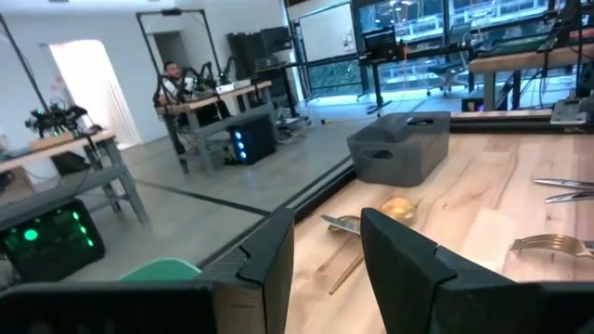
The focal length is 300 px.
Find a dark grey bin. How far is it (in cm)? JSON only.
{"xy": [399, 147], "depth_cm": 51.2}
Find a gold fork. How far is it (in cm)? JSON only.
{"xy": [566, 244], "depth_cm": 29.7}
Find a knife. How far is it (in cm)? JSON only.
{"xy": [339, 223], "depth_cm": 41.3}
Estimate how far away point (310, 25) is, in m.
4.86
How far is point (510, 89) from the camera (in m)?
2.11
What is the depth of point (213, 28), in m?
4.21
